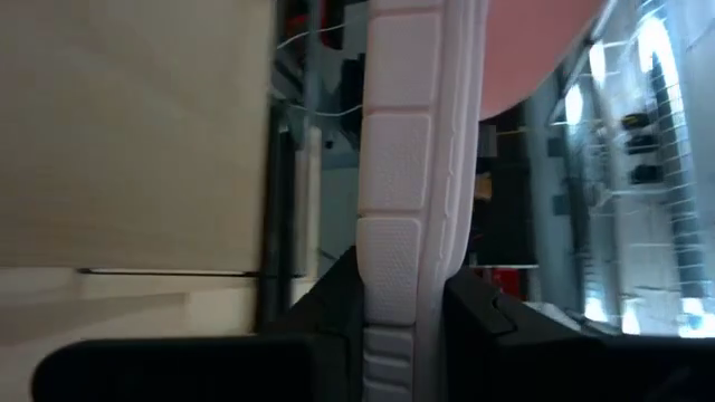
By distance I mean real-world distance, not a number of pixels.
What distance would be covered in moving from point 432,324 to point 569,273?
4.231m

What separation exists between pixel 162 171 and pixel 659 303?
170.36 inches

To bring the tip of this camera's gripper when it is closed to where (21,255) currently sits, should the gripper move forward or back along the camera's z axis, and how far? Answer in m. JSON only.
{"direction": "forward", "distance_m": 0.115}

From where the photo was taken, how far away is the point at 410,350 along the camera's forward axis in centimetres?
8.1

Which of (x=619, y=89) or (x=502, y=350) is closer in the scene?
(x=502, y=350)

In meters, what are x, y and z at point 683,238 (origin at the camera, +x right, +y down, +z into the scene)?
(2.841, 0.296, 3.144)

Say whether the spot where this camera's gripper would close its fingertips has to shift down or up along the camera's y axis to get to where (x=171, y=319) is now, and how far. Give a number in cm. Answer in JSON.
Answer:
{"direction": "down", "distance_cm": 8.9}

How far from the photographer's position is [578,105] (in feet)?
13.086

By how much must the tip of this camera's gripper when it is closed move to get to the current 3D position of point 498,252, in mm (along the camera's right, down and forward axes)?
(1456, 490, 3704)

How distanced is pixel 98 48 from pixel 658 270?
4.370 metres

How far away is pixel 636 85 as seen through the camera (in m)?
3.637

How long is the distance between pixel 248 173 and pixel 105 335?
242 mm

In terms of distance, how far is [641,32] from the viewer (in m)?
3.521

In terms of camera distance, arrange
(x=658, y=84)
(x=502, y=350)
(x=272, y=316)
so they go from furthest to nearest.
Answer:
(x=658, y=84) → (x=272, y=316) → (x=502, y=350)

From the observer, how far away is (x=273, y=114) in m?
0.518

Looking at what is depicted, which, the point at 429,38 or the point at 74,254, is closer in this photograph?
the point at 429,38

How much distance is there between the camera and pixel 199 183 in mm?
377

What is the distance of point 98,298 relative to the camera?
0.886 ft

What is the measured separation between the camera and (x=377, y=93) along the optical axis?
8.3 centimetres

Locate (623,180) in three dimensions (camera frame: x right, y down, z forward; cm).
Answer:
(263.9, -24.4, 358.1)

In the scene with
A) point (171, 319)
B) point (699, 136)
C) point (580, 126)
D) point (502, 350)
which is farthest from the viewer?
point (580, 126)

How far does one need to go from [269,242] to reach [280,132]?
0.165 metres

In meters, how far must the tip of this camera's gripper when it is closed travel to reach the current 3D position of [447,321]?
0.034

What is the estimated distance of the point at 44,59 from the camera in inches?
9.43

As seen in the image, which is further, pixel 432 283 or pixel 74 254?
pixel 74 254

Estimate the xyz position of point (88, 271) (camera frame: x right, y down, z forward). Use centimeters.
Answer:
(-19.9, 4.9, 26.3)
